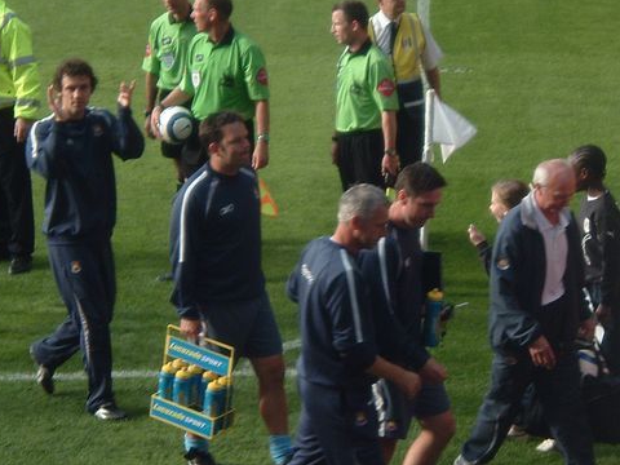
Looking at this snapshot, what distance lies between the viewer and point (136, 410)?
62.0 ft

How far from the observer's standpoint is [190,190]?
1642cm

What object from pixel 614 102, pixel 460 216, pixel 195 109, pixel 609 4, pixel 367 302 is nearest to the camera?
pixel 367 302

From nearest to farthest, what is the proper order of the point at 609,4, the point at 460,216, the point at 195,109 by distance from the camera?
the point at 195,109 < the point at 460,216 < the point at 609,4

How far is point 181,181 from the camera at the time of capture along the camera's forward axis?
22.8 meters

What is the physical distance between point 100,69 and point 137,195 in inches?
315

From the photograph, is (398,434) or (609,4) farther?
(609,4)

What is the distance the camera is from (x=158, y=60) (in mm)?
23529

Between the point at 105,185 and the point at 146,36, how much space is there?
64.0 feet

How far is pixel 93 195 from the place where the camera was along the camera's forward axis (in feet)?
59.4

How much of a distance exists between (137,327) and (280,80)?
1307cm

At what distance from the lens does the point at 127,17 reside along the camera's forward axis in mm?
39651

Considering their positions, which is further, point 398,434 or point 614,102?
point 614,102

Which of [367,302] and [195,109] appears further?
[195,109]

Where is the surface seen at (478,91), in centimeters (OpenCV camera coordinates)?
(178, -150, 3313)

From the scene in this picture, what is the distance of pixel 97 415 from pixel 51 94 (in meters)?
1.95

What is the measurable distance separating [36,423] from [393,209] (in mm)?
3755

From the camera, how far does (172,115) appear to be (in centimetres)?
2160

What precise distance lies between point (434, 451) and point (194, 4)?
23.4 feet

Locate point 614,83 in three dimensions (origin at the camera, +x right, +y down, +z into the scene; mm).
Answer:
(3247, -1593, 33411)

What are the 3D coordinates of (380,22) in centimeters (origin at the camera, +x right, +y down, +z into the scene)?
(53, -158, 2367)

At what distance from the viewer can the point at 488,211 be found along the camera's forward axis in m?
25.8

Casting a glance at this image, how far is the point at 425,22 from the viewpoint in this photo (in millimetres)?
38138
